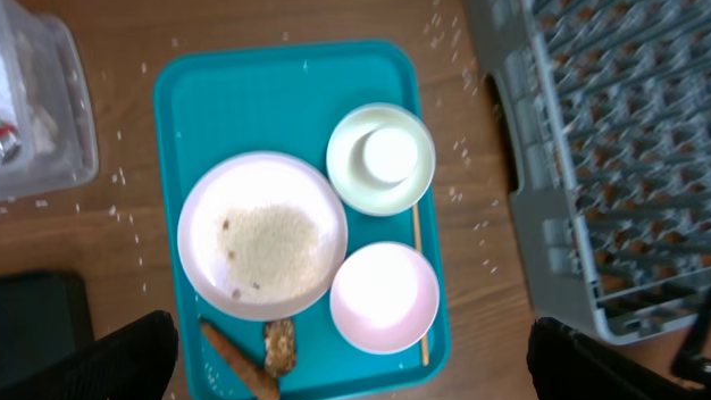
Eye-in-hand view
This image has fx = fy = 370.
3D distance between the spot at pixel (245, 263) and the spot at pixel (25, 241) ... 24.2 centimeters
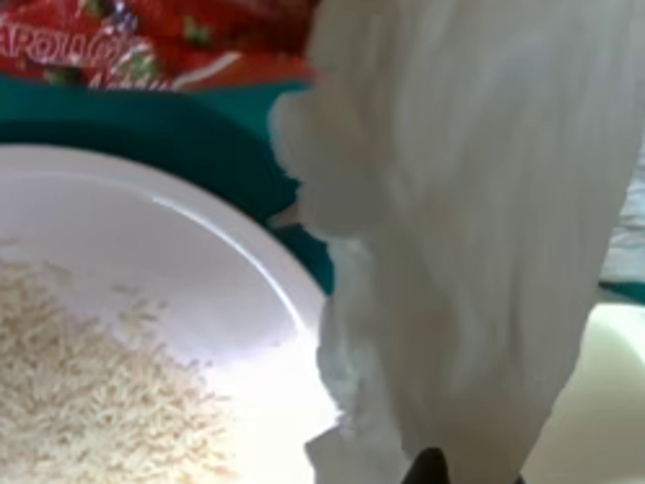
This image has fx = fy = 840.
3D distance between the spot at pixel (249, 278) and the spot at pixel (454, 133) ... 17.0 centimeters
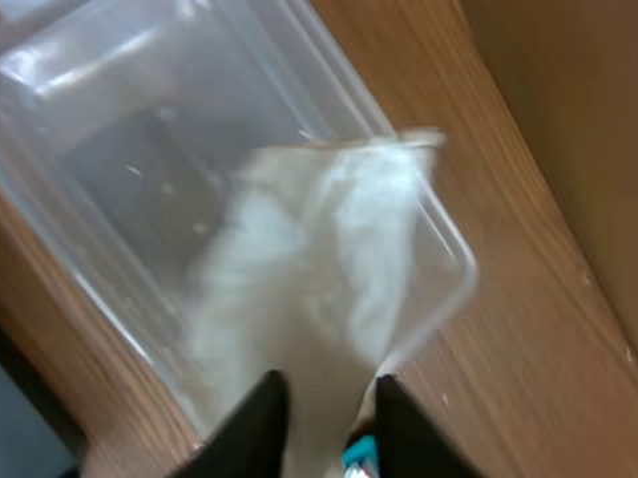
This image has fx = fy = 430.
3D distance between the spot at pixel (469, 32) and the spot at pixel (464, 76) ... 4.1 centimeters
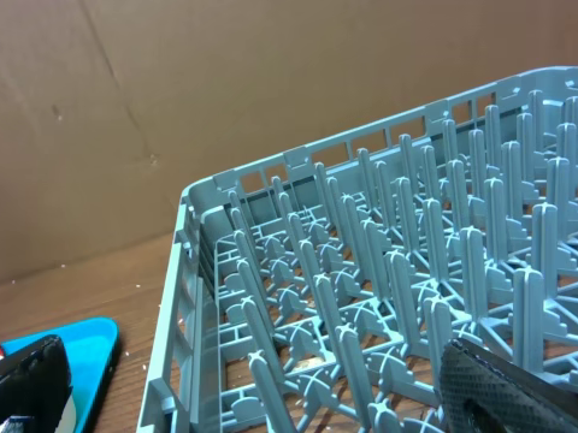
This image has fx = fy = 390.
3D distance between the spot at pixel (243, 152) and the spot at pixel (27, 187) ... 34.3 centimeters
